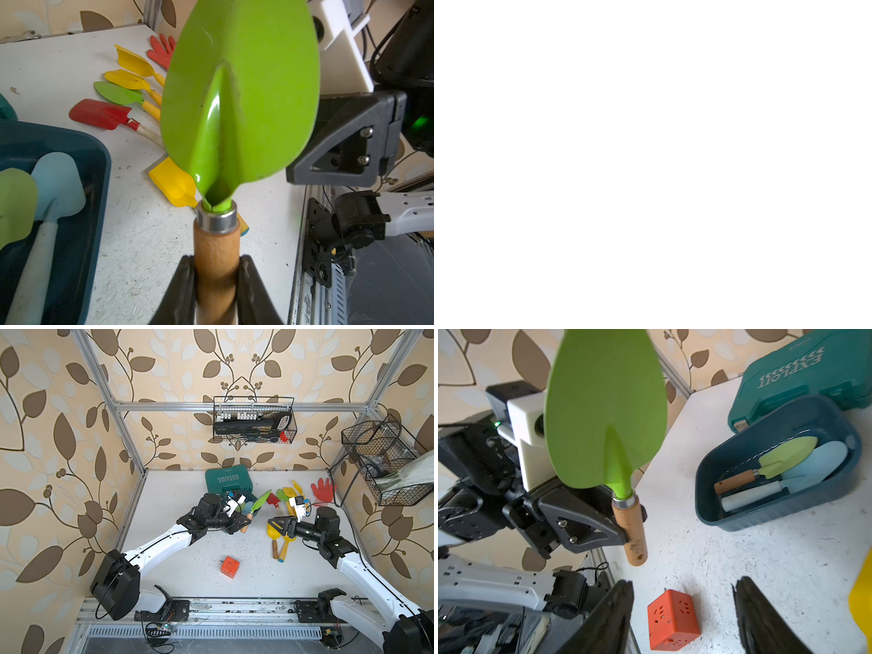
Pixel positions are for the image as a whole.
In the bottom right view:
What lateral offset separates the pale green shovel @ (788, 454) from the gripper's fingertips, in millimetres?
183 mm to the right
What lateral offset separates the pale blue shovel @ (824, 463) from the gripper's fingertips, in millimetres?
203 mm to the right
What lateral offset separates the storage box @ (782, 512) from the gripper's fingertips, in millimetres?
146 mm to the right
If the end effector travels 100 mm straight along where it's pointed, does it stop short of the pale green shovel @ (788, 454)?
yes
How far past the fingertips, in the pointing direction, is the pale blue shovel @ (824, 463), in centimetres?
18.7 cm
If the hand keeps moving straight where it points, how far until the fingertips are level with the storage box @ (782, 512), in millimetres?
162 mm
